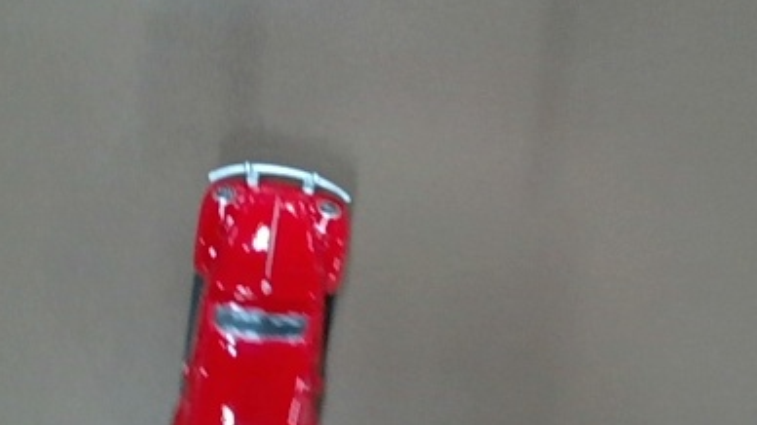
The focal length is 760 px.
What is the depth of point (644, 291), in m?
0.258
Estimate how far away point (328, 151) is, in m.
0.236
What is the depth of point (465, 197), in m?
0.244
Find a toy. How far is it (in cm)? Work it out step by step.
Pixel: (274, 221)
Edge pixels: (186, 335), (323, 354)
Apparent size = sqrt((323 - 186)^2 + (354 - 335)^2) = 138 px
Actual size ≈ 4.1 cm
Depth = focal length * actual size / apparent size = 760 * 4.1 / 138 = 22.6 cm
